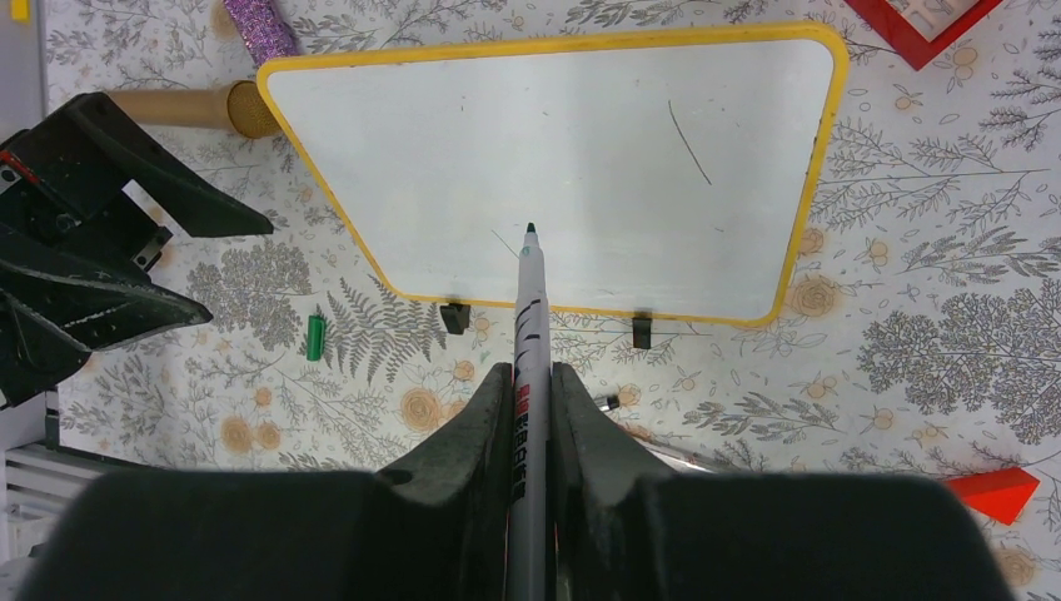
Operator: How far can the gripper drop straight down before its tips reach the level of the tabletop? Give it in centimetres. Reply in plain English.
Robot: The fingertips are 28.1 cm off the tabletop.
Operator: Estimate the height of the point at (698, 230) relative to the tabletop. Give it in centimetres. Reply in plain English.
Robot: Relative to the tabletop, the height of the point at (698, 230) is 9.1 cm.
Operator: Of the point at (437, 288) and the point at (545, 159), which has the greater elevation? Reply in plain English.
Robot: The one that's higher is the point at (545, 159).
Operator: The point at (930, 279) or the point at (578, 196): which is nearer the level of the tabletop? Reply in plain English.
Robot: The one that's lower is the point at (930, 279).
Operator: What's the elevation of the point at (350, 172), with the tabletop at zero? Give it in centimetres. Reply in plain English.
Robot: Relative to the tabletop, the height of the point at (350, 172) is 12.2 cm.
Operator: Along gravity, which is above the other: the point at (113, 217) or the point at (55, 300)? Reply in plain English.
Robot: Of the point at (113, 217) and the point at (55, 300), the point at (55, 300) is higher.
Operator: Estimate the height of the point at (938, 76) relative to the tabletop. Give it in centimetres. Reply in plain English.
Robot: Measured up from the tabletop, the point at (938, 76) is at 0.0 cm.
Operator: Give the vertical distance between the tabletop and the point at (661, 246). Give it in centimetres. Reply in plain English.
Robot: Measured up from the tabletop, the point at (661, 246) is at 7.9 cm.
